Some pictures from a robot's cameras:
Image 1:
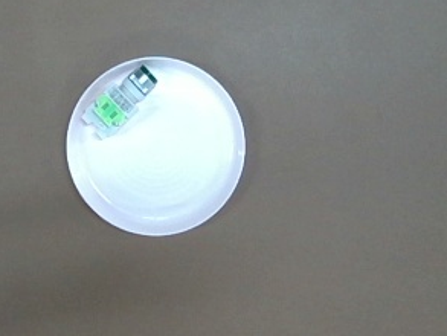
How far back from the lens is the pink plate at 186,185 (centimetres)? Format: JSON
{"answer_cm": 62.6}
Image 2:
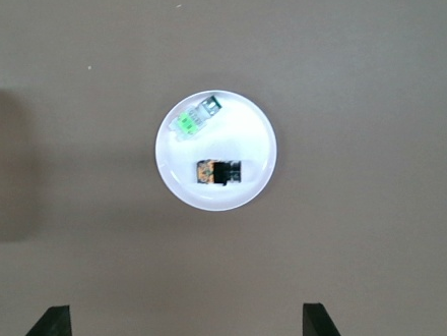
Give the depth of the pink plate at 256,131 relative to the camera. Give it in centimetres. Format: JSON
{"answer_cm": 60.7}
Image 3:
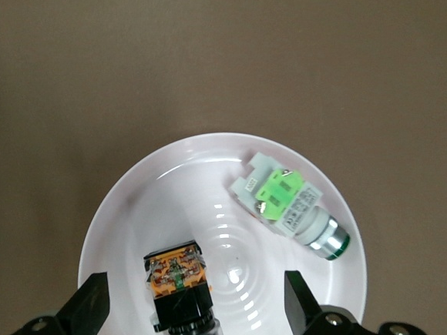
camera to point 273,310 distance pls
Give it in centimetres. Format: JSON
{"answer_cm": 20.4}
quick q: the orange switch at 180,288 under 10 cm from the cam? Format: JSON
{"answer": false}
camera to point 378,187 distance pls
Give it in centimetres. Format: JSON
{"answer_cm": 23.0}
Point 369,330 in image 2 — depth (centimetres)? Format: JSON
{"answer_cm": 64.9}
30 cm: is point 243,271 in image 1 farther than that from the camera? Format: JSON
{"answer": true}
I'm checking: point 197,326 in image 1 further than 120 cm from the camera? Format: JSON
{"answer": false}
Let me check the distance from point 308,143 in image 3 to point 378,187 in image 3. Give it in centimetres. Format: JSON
{"answer_cm": 6.4}
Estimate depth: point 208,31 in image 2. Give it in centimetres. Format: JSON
{"answer_cm": 59.3}
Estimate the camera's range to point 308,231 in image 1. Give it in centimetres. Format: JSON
{"answer_cm": 64.6}
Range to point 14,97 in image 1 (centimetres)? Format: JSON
{"answer_cm": 60.7}
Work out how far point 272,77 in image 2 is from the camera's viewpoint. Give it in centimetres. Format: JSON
{"answer_cm": 59.8}
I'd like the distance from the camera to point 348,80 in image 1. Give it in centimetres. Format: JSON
{"answer_cm": 63.2}
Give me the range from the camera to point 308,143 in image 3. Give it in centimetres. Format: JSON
{"answer_cm": 22.7}
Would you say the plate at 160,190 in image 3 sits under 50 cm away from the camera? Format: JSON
{"answer": true}
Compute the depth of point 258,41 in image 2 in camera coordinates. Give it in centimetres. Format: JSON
{"answer_cm": 59.2}
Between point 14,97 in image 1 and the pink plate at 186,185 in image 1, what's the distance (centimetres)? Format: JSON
{"answer_cm": 20.5}
